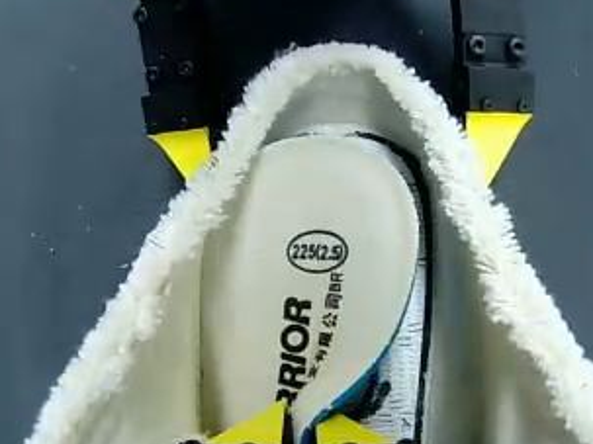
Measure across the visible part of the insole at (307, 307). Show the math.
True span ≈ 7.8 cm
Endpoints: (299, 437), (318, 134)
Apparent span = √((318 − 299)² + (437 − 134)²) = 304 px
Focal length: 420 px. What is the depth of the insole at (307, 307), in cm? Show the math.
Depth = focal length × true span / apparent span = 420 × 7.8 / 304 = 10.8 cm
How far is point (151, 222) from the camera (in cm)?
14.9
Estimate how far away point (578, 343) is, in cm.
12.9
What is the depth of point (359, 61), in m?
0.10
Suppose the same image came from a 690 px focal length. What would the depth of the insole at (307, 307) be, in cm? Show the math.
Depth = focal length × true span / apparent span = 690 × 7.8 / 304 = 17.7 cm
